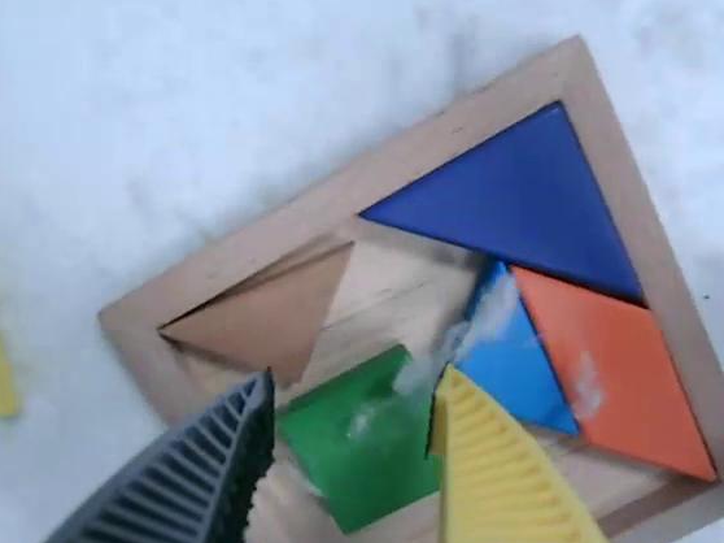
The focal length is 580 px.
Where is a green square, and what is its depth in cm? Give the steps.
Position in the image: (354, 446)
Edges: (336, 377), (402, 507)
Apparent size = √((402 − 336)² + (507 − 377)²) = 146 px
Actual size ≈ 3.5 cm
Distance = focal length × actual size ÷ apparent size = 580 × 3.5 ÷ 146 = 13.9 cm
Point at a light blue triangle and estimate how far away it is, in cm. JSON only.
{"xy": [510, 359], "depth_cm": 13.5}
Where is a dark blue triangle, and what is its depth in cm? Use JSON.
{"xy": [517, 198], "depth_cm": 12.7}
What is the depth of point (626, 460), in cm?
14.9
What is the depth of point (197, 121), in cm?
13.3
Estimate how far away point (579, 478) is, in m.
0.151
